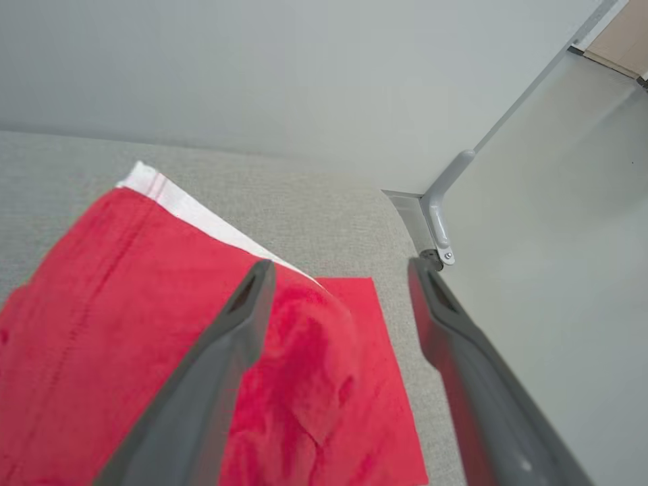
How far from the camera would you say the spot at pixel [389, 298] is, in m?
0.299 meters.

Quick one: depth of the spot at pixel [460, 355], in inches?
The spot at pixel [460, 355] sits about 2.8 inches away.

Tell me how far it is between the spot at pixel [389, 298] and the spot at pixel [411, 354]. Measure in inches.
Looks like 2.0 inches.

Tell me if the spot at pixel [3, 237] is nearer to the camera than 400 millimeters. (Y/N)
Y

